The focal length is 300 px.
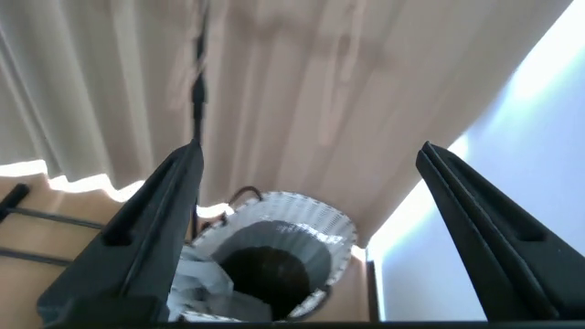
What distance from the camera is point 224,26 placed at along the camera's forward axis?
0.76m

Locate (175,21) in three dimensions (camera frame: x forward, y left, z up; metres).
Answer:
(0.730, 0.283, 0.352)

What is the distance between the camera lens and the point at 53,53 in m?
0.77

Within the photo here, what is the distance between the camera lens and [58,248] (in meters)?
0.99

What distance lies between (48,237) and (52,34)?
674mm

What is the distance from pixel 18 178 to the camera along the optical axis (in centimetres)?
106.8

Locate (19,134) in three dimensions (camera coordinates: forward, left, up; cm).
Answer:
(94.7, 86.9, 9.3)

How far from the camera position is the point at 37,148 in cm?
99.4

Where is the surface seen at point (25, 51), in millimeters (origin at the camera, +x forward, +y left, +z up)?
(739, 664, 282)

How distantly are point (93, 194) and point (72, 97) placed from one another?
0.43 m

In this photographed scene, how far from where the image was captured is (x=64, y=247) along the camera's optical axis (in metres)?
0.99

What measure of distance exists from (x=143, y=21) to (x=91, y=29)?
0.12m

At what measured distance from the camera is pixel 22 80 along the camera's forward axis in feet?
2.56

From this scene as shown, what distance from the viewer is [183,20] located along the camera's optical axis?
73.3 centimetres

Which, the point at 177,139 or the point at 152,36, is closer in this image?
the point at 152,36

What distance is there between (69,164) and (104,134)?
21.8 centimetres

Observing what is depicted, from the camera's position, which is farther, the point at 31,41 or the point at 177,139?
the point at 177,139

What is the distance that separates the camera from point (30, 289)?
2.963 ft

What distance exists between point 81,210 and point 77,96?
45.3 cm

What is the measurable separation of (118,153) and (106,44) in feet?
1.41
